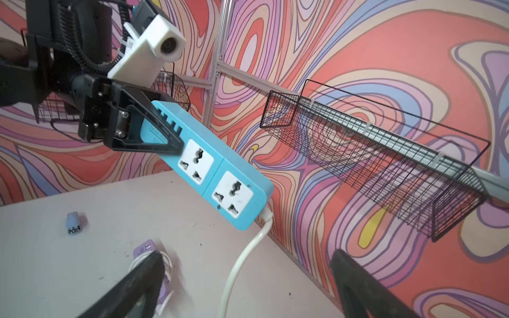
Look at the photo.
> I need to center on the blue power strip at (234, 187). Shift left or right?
Left
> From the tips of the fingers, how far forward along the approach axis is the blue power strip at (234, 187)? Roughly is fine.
Roughly 8 cm
